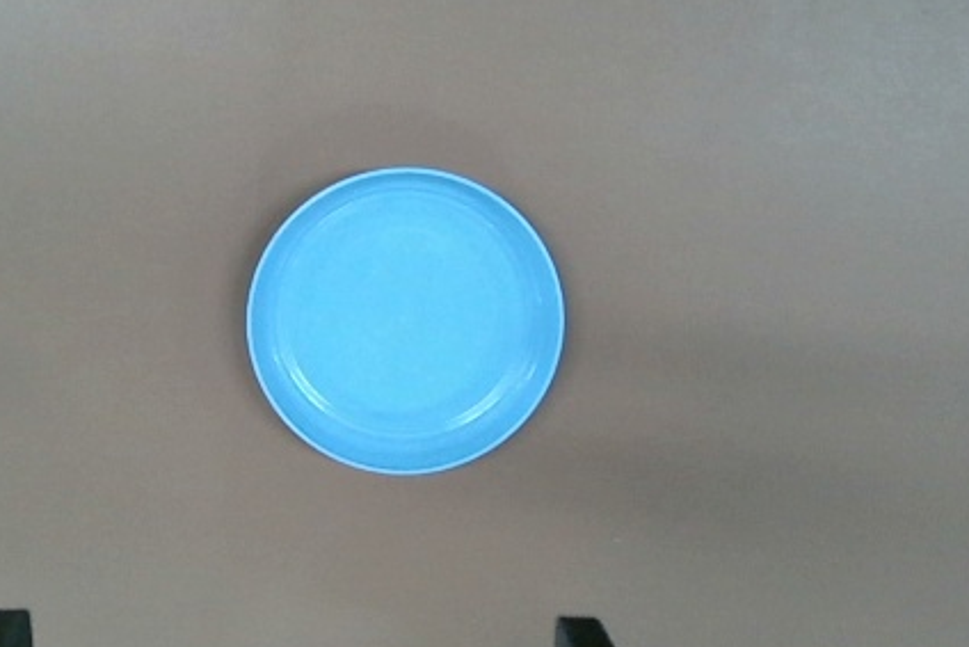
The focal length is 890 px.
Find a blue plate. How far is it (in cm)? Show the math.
Pixel: (405, 321)
Edges: (245, 321), (565, 321)
Size in pixels = 565 - 245 = 320 px
Physical size ≈ 20.1 cm
Distance from the camera = focal length * physical size / size in pixels = 890 * 20.1 / 320 = 55.9 cm
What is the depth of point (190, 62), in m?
0.540
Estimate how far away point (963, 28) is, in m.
0.525
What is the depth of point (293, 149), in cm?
55.0
